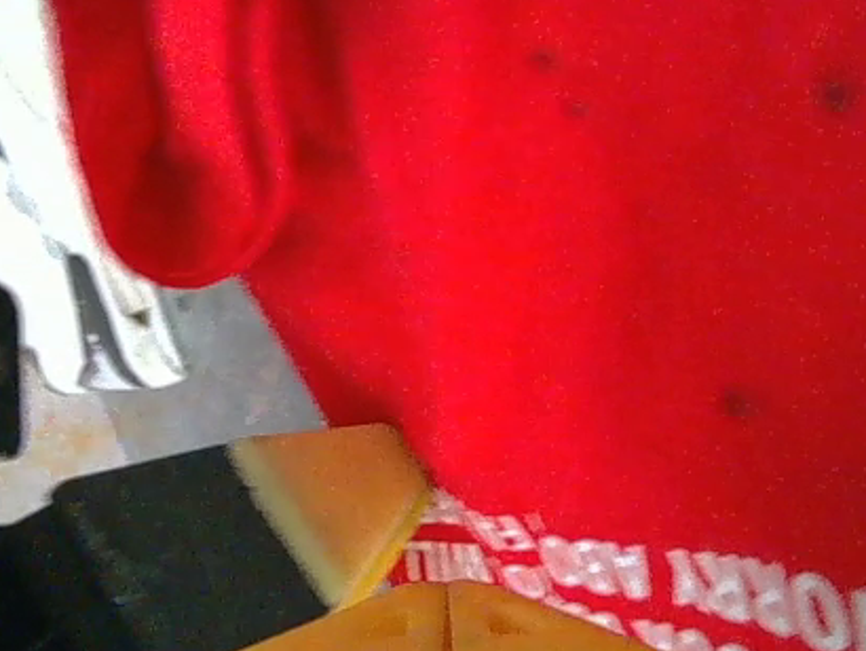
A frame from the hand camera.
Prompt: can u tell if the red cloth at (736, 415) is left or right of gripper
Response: Right

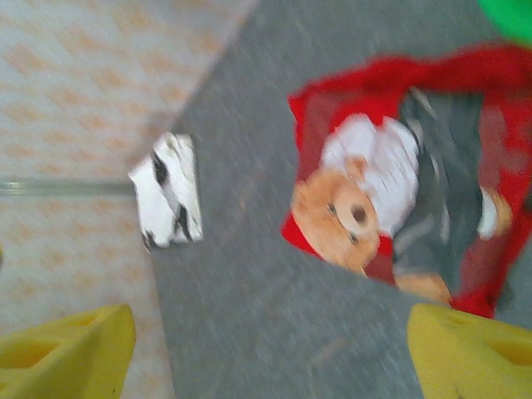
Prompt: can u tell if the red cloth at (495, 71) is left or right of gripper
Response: Right

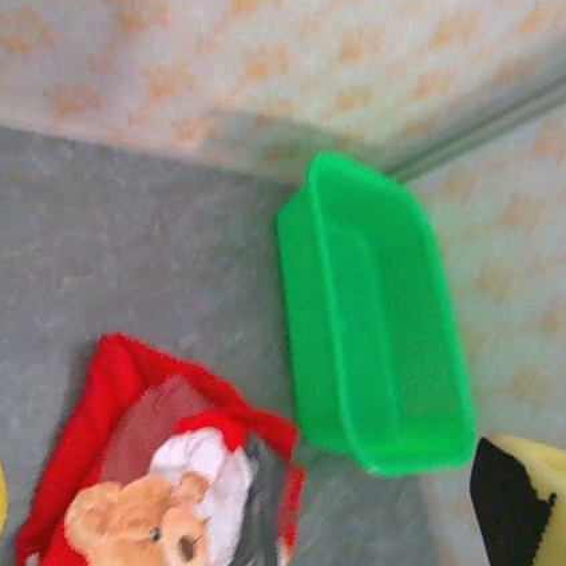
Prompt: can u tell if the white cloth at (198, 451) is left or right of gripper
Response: Left

